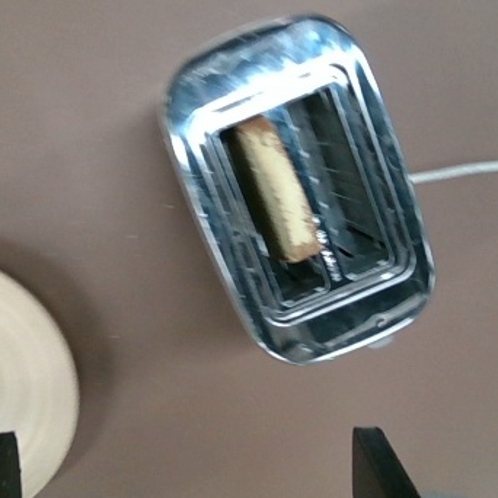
The gap between the jaw tips and the toaster at (x=396, y=246) is about 310 millimeters.
